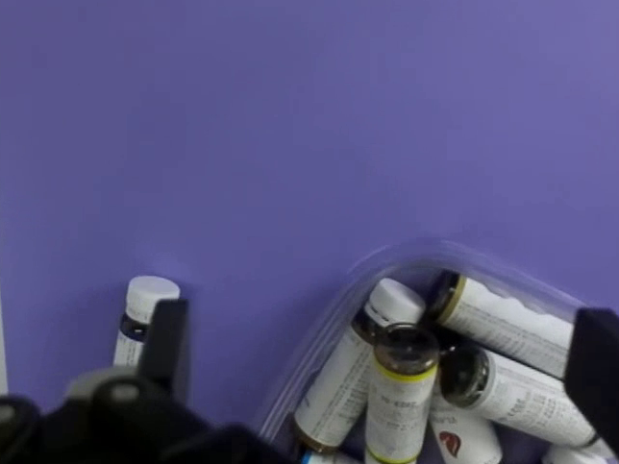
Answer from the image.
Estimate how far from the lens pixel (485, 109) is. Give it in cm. around 28.0 cm
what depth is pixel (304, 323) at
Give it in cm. around 31.0 cm
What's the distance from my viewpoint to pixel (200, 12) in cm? around 27.9 cm
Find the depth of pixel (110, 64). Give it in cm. around 28.7 cm
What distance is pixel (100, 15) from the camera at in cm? around 28.3 cm
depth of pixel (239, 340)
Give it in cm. around 31.5 cm
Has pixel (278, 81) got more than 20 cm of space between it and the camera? yes
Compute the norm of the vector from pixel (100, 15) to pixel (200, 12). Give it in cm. around 4.2 cm
